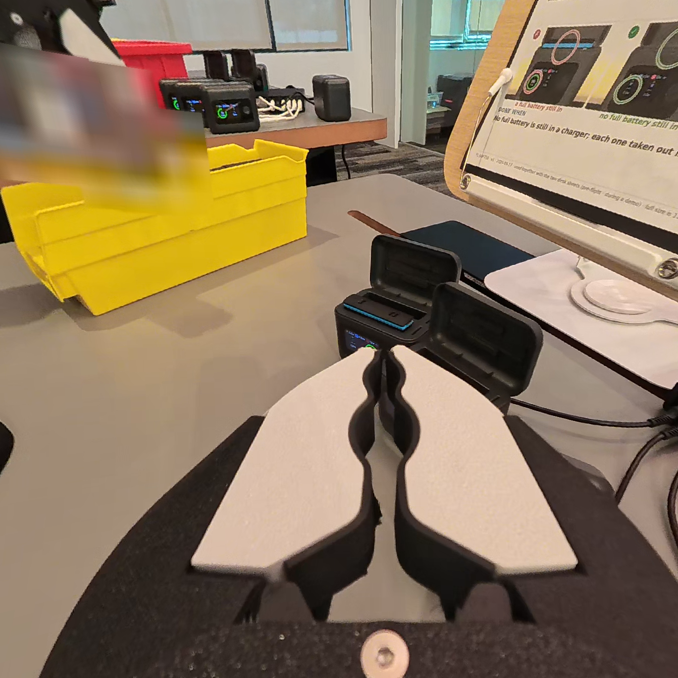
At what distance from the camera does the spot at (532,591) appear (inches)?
2.1 in
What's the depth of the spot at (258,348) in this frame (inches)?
14.1 in
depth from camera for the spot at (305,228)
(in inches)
21.8 in
